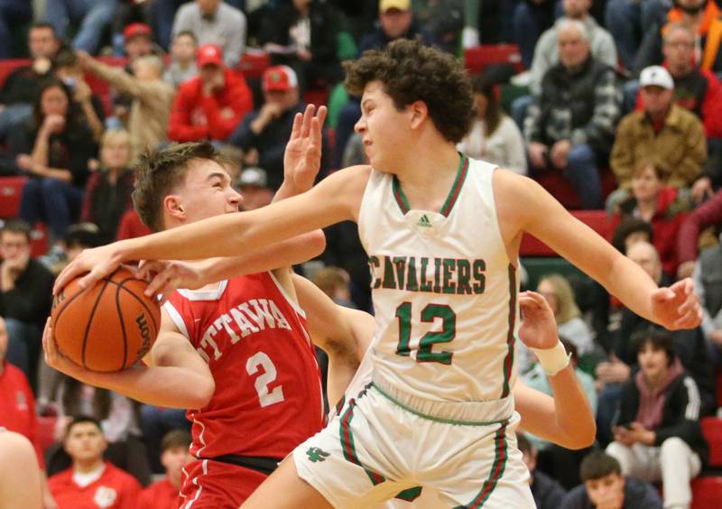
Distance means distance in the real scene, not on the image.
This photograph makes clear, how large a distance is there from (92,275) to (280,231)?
632mm

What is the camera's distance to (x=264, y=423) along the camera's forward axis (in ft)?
15.5

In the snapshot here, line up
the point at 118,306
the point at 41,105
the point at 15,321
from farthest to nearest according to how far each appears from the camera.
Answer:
1. the point at 41,105
2. the point at 15,321
3. the point at 118,306

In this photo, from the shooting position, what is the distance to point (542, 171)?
37.4 feet

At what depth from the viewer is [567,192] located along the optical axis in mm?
11398

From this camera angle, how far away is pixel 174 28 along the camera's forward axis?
1401cm

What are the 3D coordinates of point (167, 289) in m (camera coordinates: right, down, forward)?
(-0.65, 0.12, 4.42)

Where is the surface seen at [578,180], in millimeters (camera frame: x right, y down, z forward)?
(1843, -624, 11102)

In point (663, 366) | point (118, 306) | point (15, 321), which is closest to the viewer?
point (118, 306)

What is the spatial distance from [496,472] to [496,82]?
8.57 metres

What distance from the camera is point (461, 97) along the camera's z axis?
4406 mm

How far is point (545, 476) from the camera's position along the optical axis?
8.48 m

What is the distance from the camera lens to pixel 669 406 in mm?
8656

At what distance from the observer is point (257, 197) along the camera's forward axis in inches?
428

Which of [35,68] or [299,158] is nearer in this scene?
[299,158]

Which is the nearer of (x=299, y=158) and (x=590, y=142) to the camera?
(x=299, y=158)

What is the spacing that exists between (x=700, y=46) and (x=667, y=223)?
256cm

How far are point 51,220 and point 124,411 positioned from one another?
10.3 feet

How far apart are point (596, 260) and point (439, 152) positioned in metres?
0.63

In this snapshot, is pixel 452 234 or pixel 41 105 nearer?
pixel 452 234

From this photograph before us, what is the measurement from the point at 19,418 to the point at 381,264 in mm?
5172

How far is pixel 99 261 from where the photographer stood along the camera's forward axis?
4.27 m

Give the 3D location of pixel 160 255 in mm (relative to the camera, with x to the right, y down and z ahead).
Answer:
(-665, 4, 4328)
